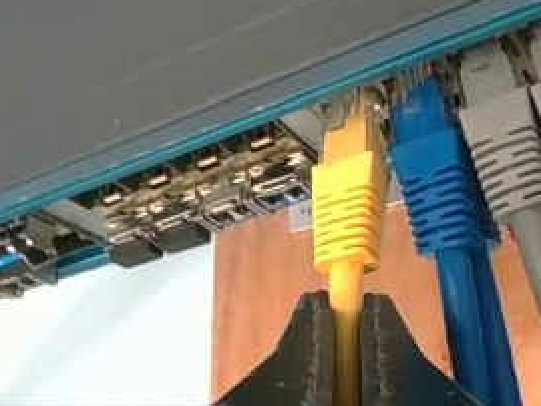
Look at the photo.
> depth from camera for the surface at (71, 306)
approx. 66.1 centimeters
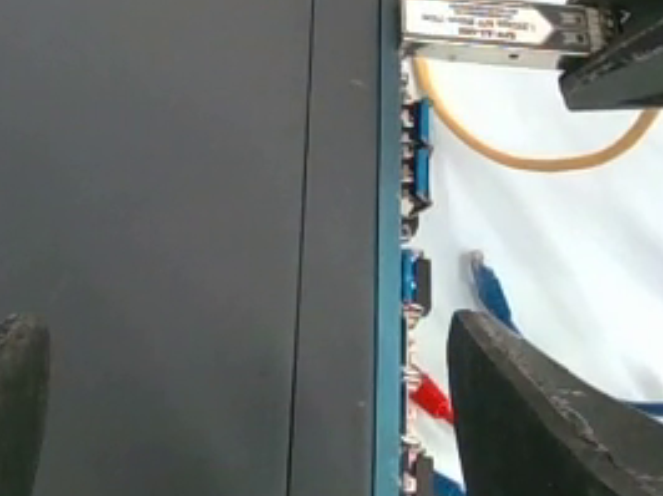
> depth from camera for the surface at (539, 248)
approx. 53.6 centimeters
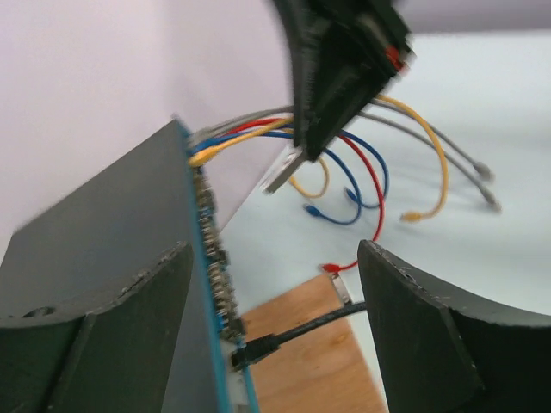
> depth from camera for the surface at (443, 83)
approx. 65.5 centimeters
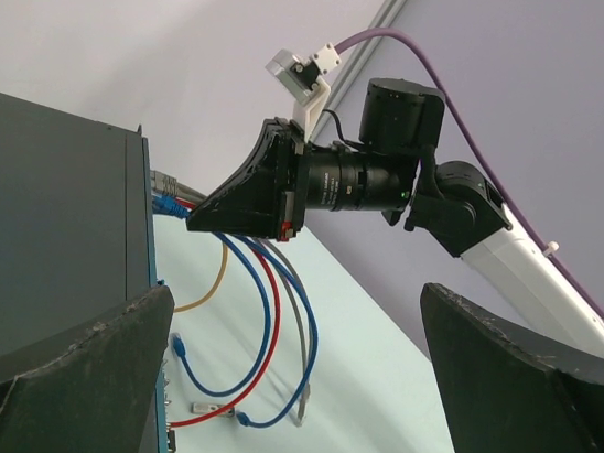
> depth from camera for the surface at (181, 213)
approx. 39.0 centimeters
